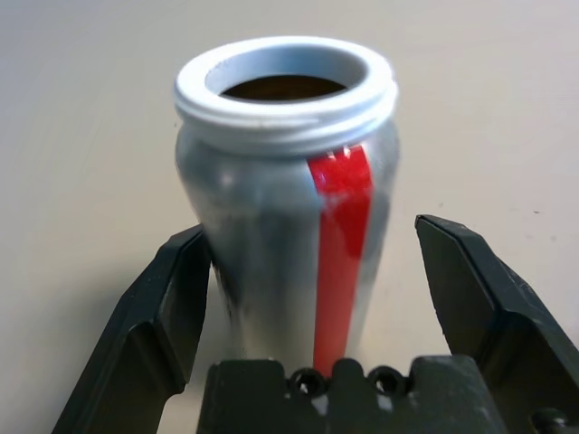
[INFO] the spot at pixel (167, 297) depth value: 8.4 centimetres
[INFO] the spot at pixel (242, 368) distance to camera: 6.4 centimetres
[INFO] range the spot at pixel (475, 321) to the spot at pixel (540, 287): 11.9 centimetres
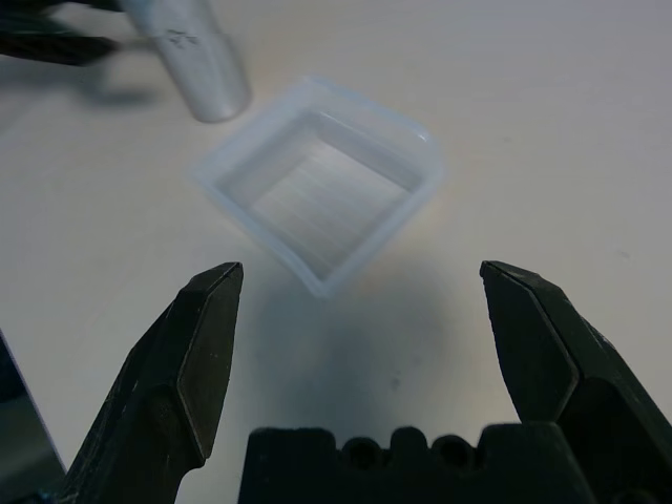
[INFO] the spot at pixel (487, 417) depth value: 18.3 centimetres
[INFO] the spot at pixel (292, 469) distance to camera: 5.8 centimetres
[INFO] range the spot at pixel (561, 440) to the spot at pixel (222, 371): 7.6 centimetres
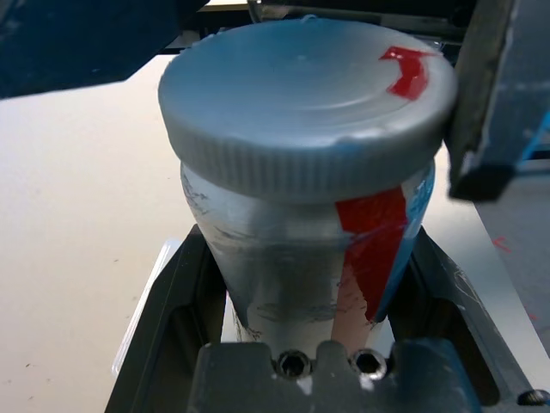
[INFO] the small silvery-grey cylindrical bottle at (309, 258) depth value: 6.7 centimetres
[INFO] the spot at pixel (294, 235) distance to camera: 6.4 centimetres
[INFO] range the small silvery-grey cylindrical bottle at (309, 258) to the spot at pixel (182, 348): 4.1 centimetres
